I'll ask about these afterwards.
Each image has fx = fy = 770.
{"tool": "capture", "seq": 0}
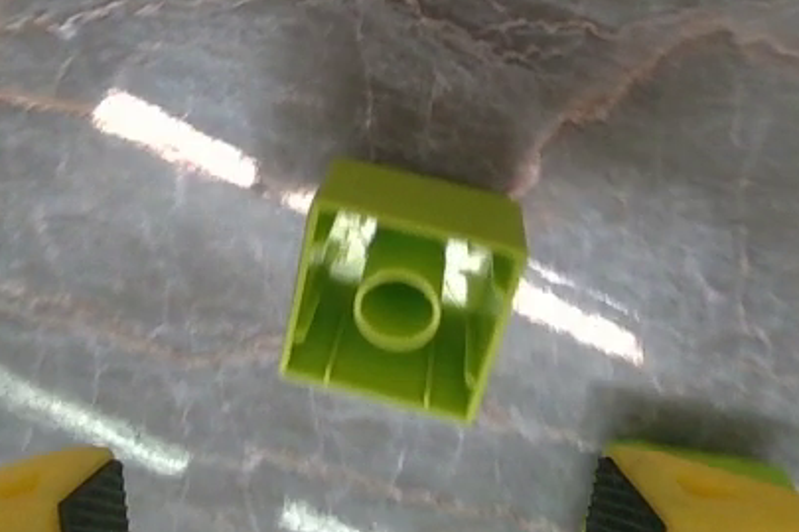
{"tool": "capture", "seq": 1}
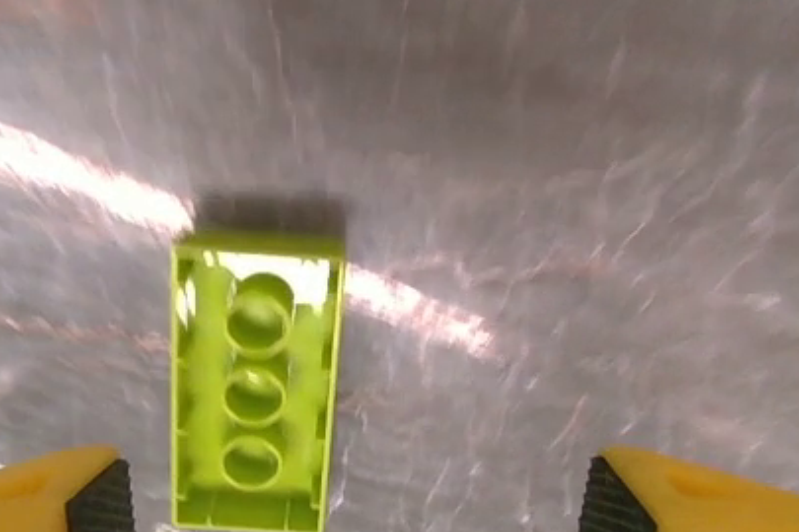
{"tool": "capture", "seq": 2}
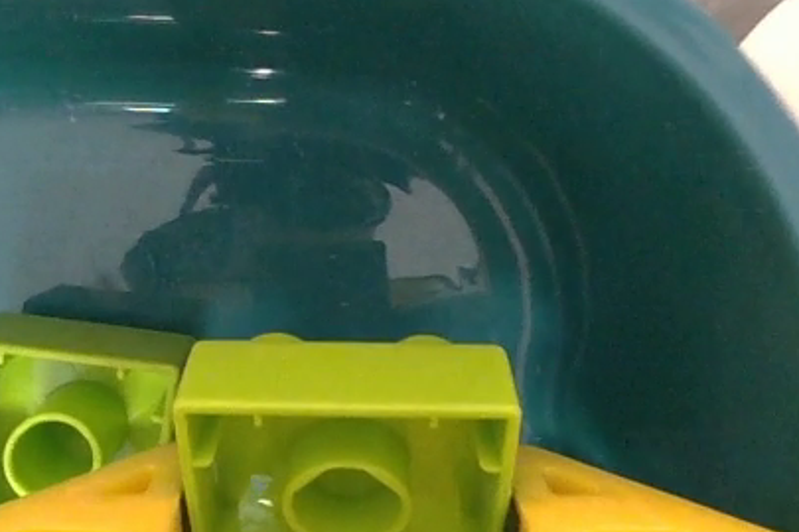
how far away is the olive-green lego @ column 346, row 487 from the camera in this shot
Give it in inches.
approx. 3.1 in

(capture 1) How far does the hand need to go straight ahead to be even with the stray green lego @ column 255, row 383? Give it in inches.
approx. 2.1 in

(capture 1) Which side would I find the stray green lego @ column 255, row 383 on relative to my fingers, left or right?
left

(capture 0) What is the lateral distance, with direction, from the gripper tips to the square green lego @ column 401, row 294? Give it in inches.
0.3 in to the right

